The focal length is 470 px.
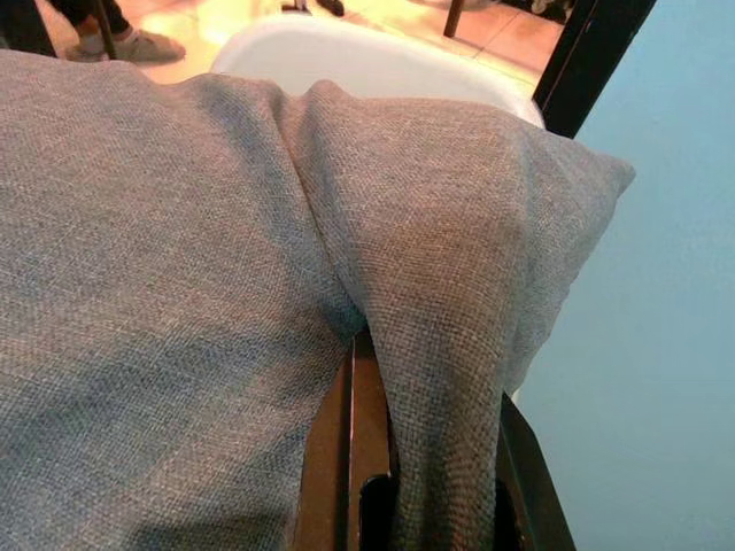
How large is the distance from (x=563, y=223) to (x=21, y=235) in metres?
0.124

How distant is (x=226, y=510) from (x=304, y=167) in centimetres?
7.8

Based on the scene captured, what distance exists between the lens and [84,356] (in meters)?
0.088

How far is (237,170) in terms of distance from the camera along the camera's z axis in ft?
0.396

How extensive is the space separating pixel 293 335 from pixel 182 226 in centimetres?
3.7

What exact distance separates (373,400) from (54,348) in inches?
2.40

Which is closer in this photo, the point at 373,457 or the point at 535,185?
the point at 373,457

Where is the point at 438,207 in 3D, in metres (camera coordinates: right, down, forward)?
(0.014, -0.013, 0.095)

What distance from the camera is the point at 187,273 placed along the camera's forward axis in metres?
0.103

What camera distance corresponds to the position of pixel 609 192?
147 mm

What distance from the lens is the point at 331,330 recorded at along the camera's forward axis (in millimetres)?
108

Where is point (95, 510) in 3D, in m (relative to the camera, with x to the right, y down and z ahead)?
(-0.049, 0.043, 0.084)

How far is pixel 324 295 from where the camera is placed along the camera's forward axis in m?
0.107

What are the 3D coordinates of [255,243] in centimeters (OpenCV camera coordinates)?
(-2.7, -0.6, 11.1)

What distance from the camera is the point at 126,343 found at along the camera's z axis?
0.295 ft

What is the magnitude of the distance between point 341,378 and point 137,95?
4.31 inches

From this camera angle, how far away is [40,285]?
0.302ft

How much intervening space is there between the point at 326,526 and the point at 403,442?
0.016m

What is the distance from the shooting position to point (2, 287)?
0.089 m
